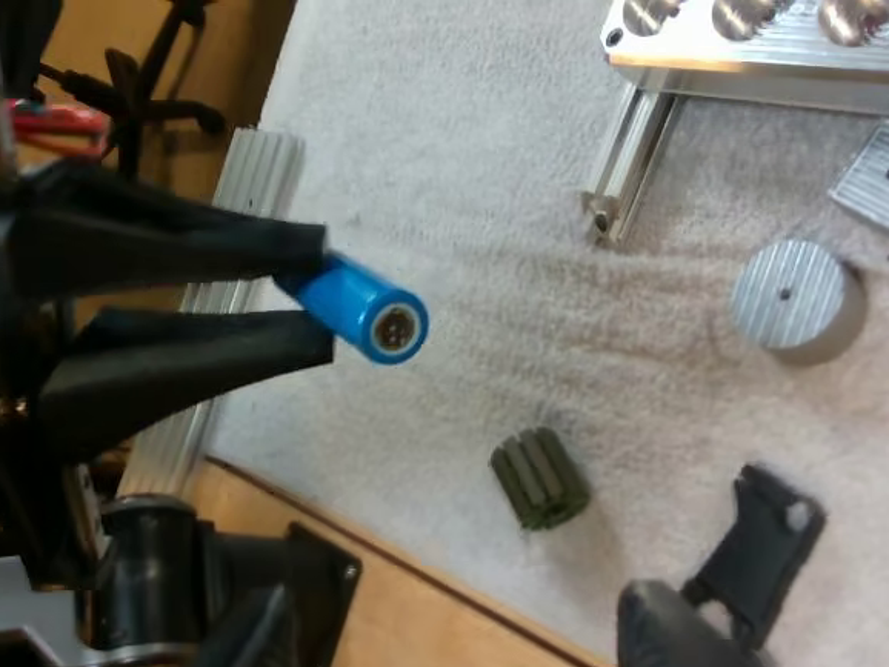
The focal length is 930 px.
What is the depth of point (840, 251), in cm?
42.7
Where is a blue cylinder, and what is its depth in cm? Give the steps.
Pixel: (371, 314)
Edges: (333, 332), (376, 275)
Apparent size = sqrt((376 - 333)**2 + (332 - 275)**2) = 71 px
Real size ~ 1.7 cm
Depth = focal length * real size / apparent size = 930 * 1.7 / 71 = 22.3 cm
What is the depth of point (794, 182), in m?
0.450
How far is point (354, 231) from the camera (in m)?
0.676
